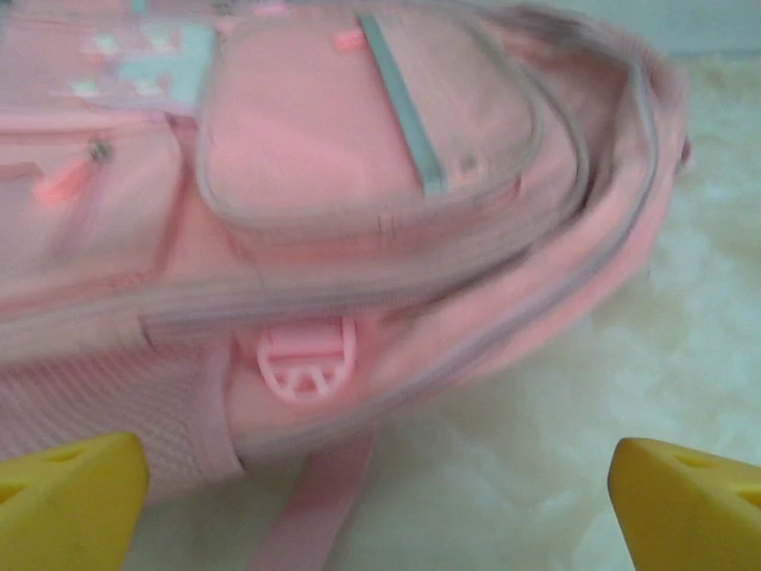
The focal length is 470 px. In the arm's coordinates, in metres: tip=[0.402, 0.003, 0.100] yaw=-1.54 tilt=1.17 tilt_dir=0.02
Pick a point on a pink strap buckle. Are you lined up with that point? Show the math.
Pink strap buckle: pixel (306, 362)
Going straight down, the gripper lands at: (370, 557)
Gap right in the image ≈ -0.023 m
Gap up in the image ≈ 0.046 m
Image right, in the arm's axes = (cos(yaw), sin(yaw)) = (cos(-1.54), sin(-1.54)) = (0.031, -1.000)
Image up, in the arm's axes = (-sin(yaw), cos(yaw)) = (1.000, 0.031)
Move = gap right · image right + gap up · image up = -0.023 · (0.031, -1.000) + 0.046 · (1.000, 0.031) = (0.045, 0.024) m
Goal = tip + move = (0.402, 0.003) + (0.045, 0.024) = (0.447, 0.027) m
Distance to move = √(0.045² + 0.024²) = 0.051 m
Lined up (within 0.02 m)? 0.051 ≥ 0.02, so no
